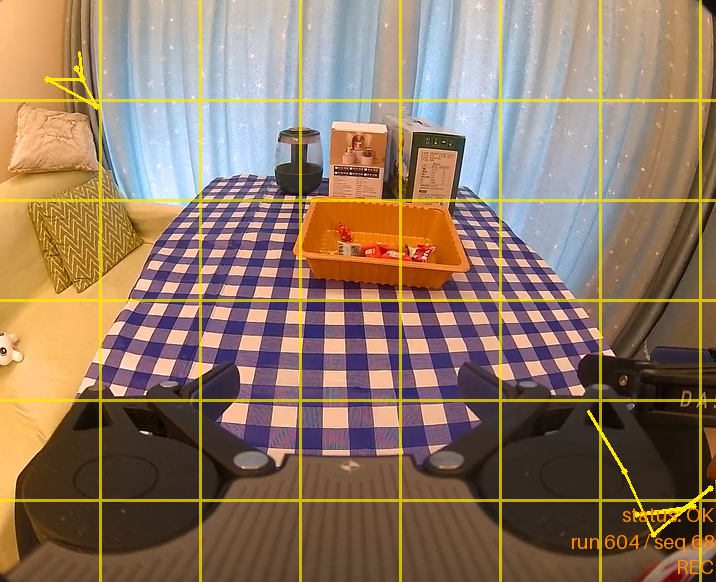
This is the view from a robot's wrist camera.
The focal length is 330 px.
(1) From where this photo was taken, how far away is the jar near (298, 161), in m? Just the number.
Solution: 0.835
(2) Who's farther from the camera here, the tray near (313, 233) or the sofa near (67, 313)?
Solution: sofa
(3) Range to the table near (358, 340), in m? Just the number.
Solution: 0.453
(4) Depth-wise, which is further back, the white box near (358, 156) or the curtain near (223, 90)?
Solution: curtain
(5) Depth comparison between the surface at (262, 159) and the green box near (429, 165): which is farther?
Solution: surface at (262, 159)
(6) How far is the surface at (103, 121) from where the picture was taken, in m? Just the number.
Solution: 1.083
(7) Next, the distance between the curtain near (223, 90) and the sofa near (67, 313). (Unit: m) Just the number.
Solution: 0.979
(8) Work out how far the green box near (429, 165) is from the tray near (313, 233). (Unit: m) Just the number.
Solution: 0.320
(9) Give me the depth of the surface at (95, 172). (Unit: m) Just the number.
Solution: 1.073
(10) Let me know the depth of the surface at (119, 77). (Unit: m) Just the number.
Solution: 0.973
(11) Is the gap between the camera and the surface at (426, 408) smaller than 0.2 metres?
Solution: No.
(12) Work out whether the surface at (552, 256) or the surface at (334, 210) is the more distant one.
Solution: surface at (552, 256)
